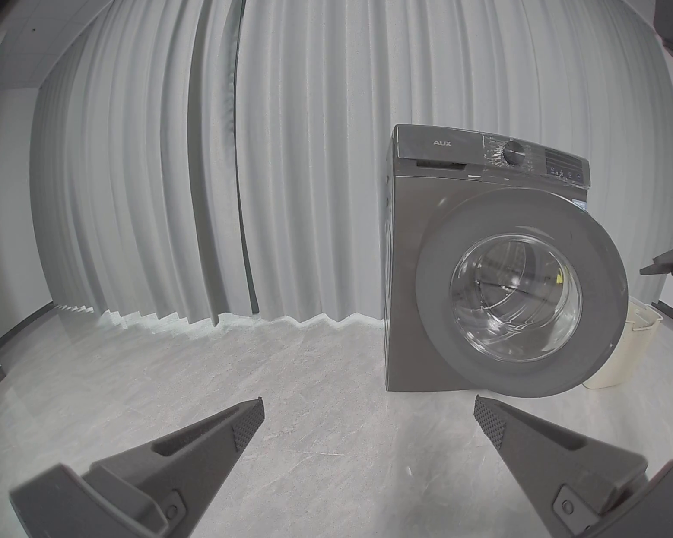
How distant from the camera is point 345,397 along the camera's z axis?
2.390ft

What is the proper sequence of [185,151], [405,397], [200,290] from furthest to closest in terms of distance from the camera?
[200,290]
[185,151]
[405,397]

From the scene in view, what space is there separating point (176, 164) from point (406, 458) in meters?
1.53

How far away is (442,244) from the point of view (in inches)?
20.45

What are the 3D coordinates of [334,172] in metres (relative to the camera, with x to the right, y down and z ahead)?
(-0.014, -0.430, 0.969)

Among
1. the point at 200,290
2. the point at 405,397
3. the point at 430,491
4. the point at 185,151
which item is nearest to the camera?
the point at 430,491

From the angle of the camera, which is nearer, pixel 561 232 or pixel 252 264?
pixel 561 232

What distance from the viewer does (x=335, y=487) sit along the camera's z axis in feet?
1.39

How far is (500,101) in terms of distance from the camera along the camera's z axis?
2.334 ft

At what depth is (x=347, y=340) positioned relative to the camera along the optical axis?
42.01 inches

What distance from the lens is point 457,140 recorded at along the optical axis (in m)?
0.44

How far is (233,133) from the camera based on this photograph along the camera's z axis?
0.95 meters

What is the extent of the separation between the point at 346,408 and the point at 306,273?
2.278 feet

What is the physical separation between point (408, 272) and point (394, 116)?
2.467 feet

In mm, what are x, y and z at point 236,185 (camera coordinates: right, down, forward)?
(-490, -405, 1026)

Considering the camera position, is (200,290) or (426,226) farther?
(200,290)

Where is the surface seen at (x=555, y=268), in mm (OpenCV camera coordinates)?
(647, -17, 479)

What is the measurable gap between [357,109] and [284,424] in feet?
4.13

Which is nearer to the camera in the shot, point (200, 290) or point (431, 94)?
point (431, 94)

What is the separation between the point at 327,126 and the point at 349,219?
0.43 metres

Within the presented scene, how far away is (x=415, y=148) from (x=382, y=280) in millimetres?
701

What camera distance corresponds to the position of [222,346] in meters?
1.08

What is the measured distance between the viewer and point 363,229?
103.1 cm
